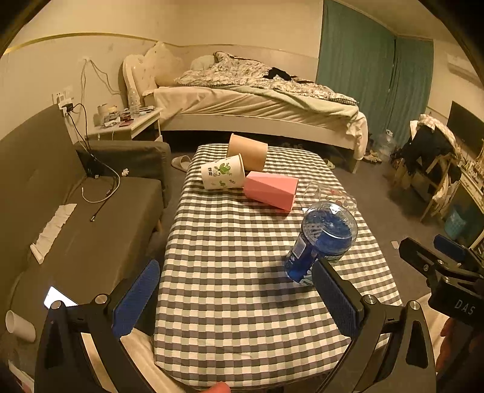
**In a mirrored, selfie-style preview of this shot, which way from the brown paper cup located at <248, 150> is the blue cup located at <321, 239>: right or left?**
left

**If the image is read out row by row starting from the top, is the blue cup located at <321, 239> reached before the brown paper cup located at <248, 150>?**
no

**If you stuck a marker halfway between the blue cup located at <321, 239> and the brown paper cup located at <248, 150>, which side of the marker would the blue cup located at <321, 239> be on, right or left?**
right

